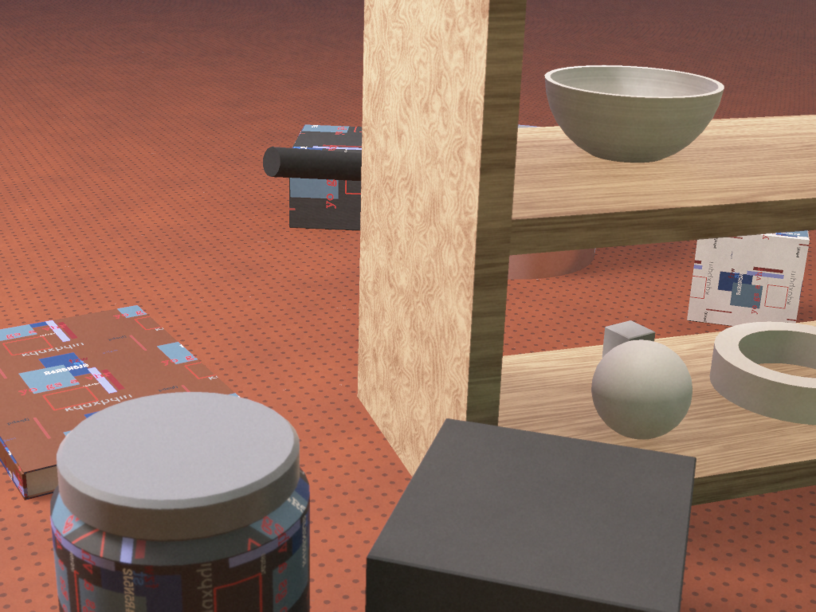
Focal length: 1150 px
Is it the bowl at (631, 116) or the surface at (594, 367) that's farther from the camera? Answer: surface at (594, 367)
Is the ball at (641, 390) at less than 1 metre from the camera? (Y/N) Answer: Y
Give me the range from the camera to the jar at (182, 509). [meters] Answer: 0.353
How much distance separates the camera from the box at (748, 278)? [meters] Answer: 0.861
